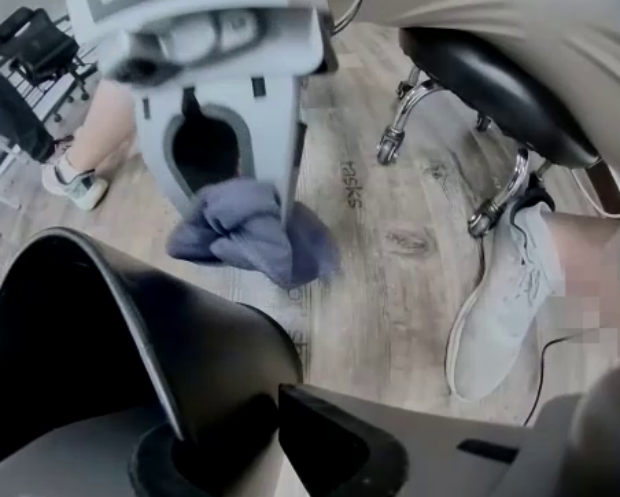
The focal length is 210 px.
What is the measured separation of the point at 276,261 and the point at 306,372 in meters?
0.215

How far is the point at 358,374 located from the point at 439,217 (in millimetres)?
278

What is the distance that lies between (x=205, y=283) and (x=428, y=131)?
546mm

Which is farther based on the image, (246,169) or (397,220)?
(397,220)

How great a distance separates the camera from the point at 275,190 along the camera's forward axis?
0.109m

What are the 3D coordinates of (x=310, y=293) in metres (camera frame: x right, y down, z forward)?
(0.002, 0.062, 0.288)

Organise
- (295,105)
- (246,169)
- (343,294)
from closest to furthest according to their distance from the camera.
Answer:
(295,105) → (246,169) → (343,294)

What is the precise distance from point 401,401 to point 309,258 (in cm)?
24.5

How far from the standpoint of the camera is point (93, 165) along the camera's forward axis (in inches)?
13.79

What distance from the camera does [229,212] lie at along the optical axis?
0.092m

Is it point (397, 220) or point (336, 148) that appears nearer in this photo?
point (397, 220)

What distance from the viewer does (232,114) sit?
0.089 metres

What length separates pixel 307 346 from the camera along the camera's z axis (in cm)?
25.9

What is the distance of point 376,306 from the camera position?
28.0cm

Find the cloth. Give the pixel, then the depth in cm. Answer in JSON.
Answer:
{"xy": [243, 227], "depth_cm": 9.7}

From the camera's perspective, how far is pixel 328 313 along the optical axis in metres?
0.277

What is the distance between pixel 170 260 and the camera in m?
0.310

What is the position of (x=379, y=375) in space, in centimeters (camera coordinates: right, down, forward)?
(9.9, 16.3, 24.4)
